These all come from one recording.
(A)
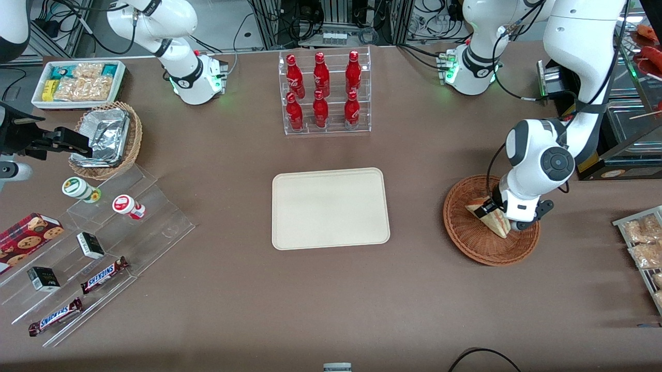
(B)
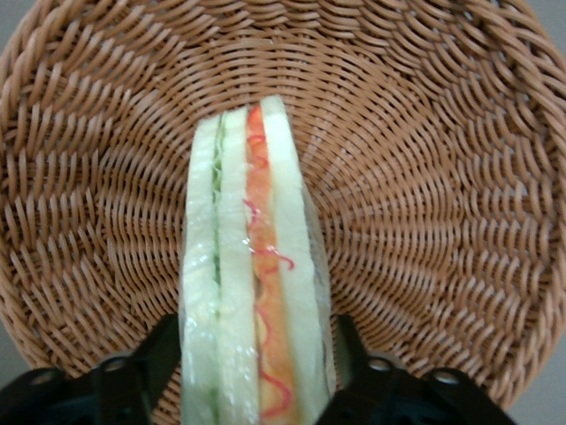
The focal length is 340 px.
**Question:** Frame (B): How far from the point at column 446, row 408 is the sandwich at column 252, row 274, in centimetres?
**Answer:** Around 7.1 cm, point to point.

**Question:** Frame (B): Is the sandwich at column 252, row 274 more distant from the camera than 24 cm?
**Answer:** No.

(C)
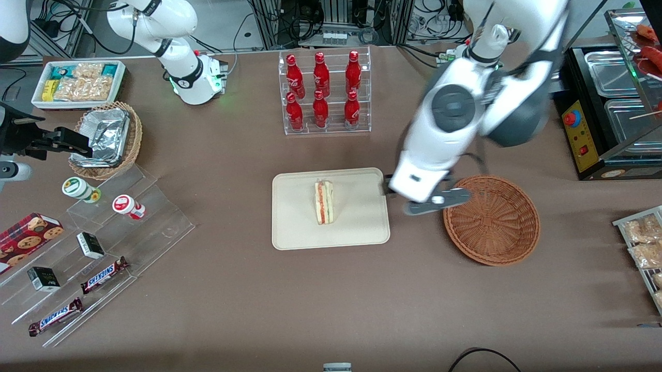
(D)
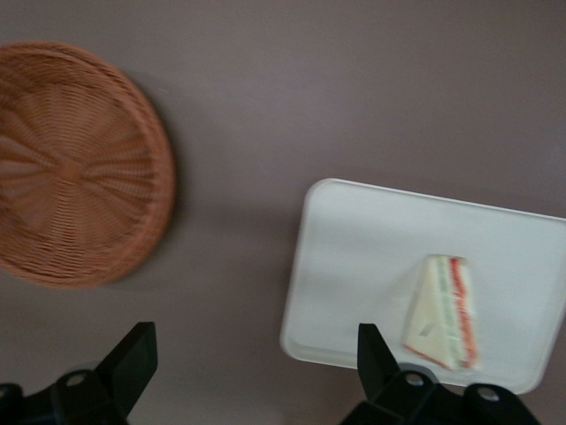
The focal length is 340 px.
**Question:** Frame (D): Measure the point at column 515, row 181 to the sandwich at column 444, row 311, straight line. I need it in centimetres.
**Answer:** Close to 19.8 cm.

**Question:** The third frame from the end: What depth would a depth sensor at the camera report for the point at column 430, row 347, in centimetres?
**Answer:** It's 20.4 cm away.

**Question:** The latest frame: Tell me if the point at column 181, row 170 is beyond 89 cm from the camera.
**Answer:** No.

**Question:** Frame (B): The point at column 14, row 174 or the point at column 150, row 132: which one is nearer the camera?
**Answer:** The point at column 14, row 174 is closer to the camera.

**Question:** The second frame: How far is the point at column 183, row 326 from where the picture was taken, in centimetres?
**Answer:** Looks like 12.2 cm.

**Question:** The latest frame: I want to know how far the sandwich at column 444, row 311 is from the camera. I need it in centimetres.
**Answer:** The depth is 47.9 cm.

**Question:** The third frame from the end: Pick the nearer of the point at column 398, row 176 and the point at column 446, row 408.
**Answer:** It looks like the point at column 446, row 408 is nearer.

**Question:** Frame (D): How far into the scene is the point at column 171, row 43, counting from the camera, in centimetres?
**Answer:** Somewhere near 42.6 cm.

